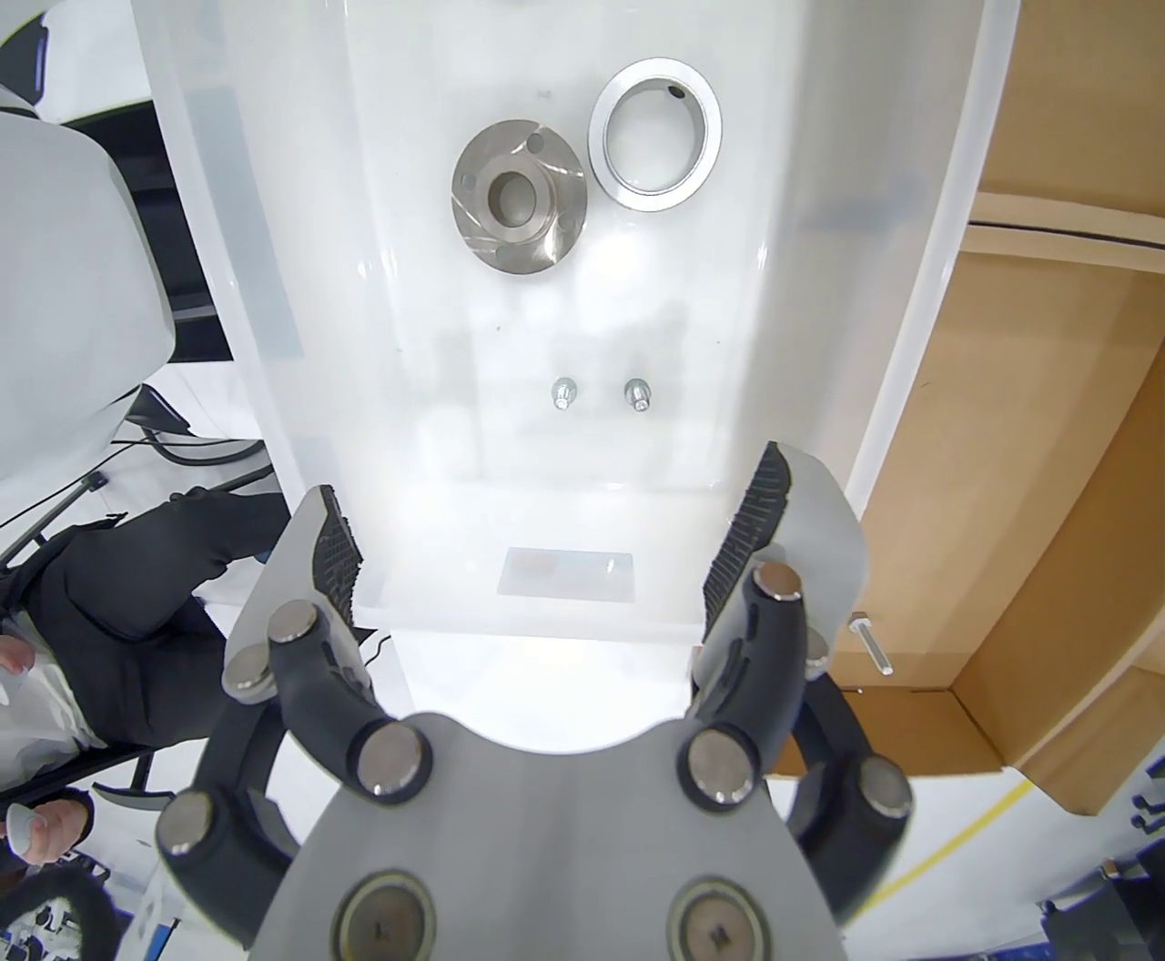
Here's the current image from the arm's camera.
Q1. Cutting a taut straight cable from the camera to each object, which object, the flange or the long bolt seen at <872, 642>, gets the longer cable?
A1. The long bolt

Q2. Which direction would be a mistaken instruction for sliding from the flange over to the long bolt seen at <872, 642> in this image, right or left?
A2. Left

Q3. If the flange were in the middle of the frame, which direction, right or left, would the camera turn to put the long bolt seen at <872, 642> there instead?
A3. Right

Q4. Suppose a laser rangefinder on the camera measures both. Which reflection returns later, the long bolt seen at <872, 642> or the flange?
A4. The long bolt

